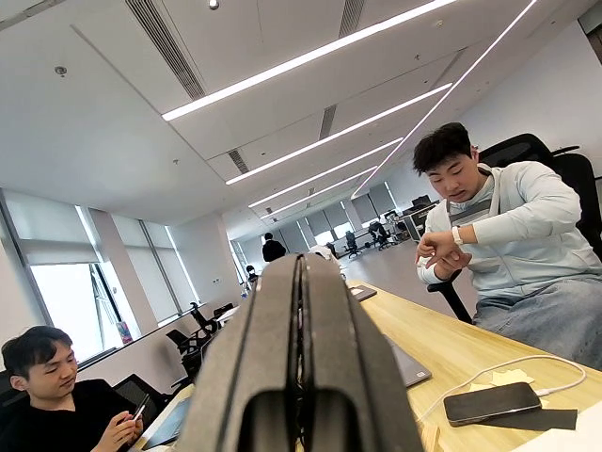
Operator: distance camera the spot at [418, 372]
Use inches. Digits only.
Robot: 26.3
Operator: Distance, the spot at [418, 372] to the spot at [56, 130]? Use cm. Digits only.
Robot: 288.8
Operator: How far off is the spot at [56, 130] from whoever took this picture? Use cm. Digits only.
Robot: 219.5
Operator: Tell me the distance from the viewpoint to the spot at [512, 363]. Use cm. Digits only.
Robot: 57.1
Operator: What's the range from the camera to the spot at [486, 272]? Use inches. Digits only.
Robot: 41.9
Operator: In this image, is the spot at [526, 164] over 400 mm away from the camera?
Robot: yep
